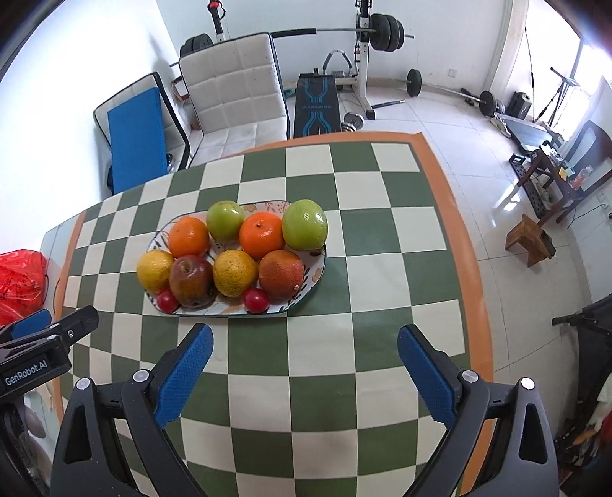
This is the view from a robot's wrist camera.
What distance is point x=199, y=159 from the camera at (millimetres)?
851
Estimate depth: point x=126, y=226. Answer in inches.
15.0
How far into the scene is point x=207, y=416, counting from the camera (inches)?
9.6
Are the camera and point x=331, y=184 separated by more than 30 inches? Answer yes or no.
no
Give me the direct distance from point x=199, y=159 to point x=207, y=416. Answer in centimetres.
92.2
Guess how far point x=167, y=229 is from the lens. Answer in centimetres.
33.3
